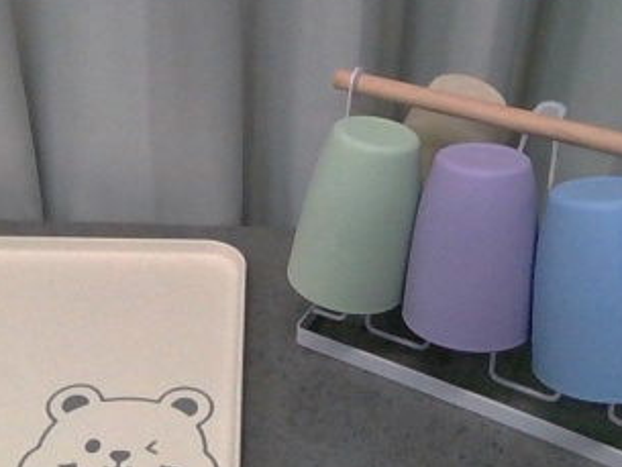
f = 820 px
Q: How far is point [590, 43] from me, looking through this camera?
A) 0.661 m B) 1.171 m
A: A)
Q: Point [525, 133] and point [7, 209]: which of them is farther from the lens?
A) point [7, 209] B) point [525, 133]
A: A)
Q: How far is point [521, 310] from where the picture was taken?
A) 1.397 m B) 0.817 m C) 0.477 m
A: C)
